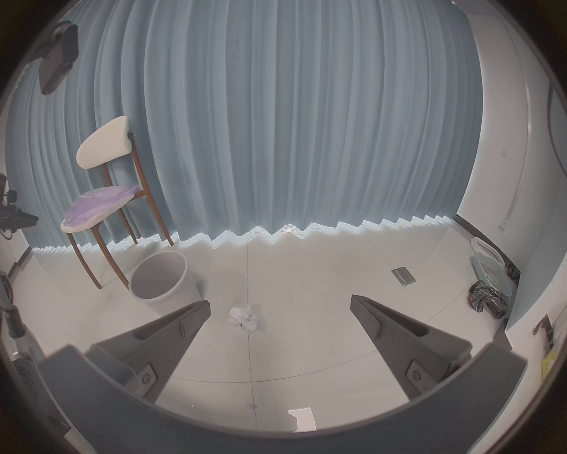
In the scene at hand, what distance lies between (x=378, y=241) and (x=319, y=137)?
0.72 m

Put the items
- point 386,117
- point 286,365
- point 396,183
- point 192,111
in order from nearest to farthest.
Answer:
point 286,365 < point 192,111 < point 386,117 < point 396,183

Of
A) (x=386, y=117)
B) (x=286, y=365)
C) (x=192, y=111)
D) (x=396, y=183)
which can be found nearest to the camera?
(x=286, y=365)

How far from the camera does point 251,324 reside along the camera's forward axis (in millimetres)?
486

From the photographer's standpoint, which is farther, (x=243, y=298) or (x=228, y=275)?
(x=228, y=275)

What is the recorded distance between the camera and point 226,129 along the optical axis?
0.57 metres

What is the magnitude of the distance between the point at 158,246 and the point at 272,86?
1.13 m

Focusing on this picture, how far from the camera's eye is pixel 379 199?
0.89 meters

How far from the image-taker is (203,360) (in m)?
0.39

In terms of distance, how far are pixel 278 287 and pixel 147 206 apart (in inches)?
34.04

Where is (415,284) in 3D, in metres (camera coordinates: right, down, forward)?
(0.650, 0.277, 0.578)

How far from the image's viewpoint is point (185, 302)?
0.43 meters

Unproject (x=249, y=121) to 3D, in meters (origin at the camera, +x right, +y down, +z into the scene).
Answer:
(-0.153, -0.485, 0.612)

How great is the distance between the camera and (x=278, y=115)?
570 millimetres

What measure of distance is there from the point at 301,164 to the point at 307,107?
272 mm

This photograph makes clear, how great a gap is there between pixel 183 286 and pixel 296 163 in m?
0.71

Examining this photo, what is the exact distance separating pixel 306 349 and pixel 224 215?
2.635 ft

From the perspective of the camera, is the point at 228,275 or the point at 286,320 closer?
the point at 286,320

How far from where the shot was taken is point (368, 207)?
3.050ft

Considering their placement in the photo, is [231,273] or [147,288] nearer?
[147,288]

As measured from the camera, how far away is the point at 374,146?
0.70m

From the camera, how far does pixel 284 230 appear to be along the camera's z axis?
1007 mm

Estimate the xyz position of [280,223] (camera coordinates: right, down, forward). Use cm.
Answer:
(-1.0, -2.2, 93.4)
